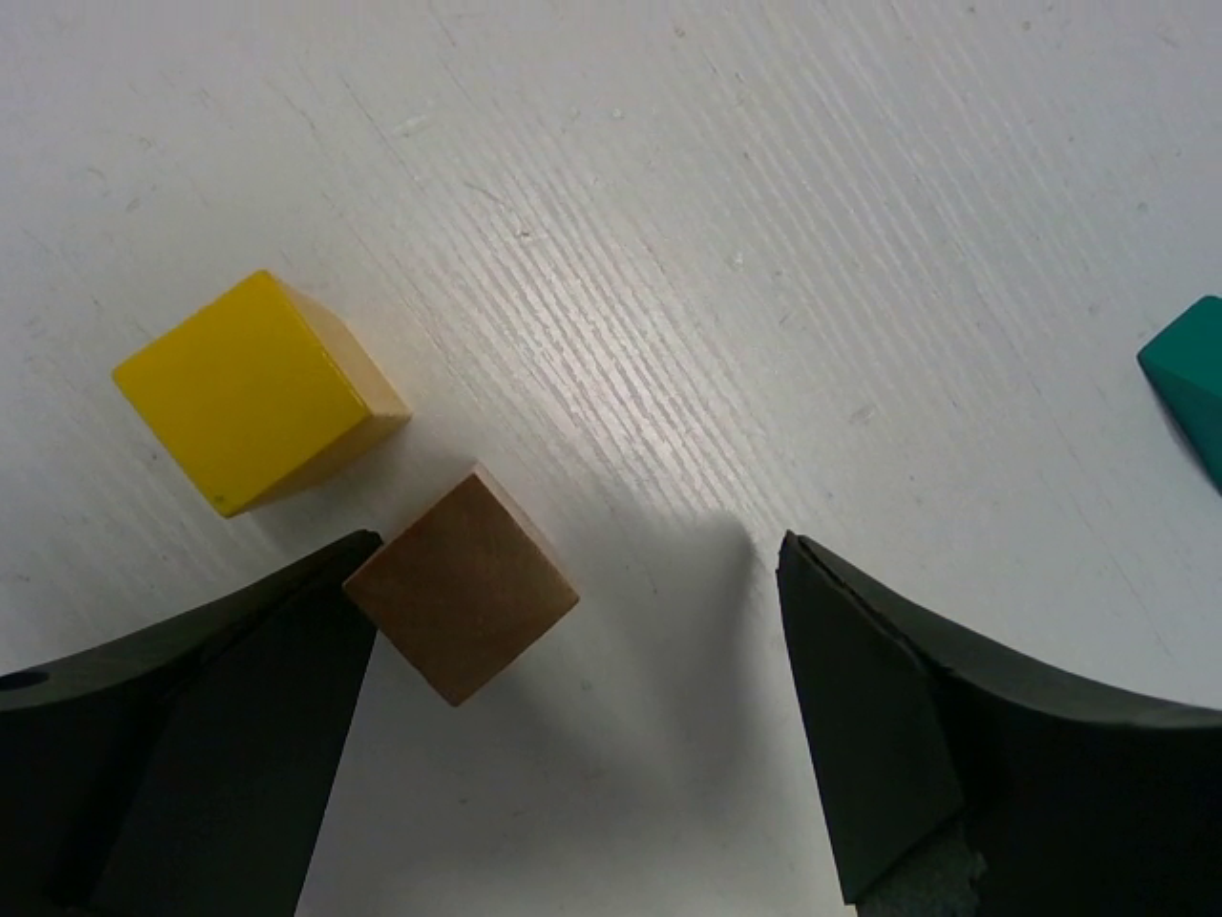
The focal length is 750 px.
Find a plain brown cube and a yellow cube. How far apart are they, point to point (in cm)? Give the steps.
Plain brown cube: at (466, 581), depth: about 10.4 cm
Yellow cube: at (258, 394), depth: about 9.9 cm
Difference across the image: about 3.7 cm
Depth difference = 10.4 - 9.9 = 0.5 cm
Straight-line distance = sqrt(difference across the image^2 + depth difference^2) = sqrt(3.7^2 + 0.5^2) = 3.7 cm
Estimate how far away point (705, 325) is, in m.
0.160
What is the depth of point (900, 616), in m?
0.100
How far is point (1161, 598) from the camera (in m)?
0.183
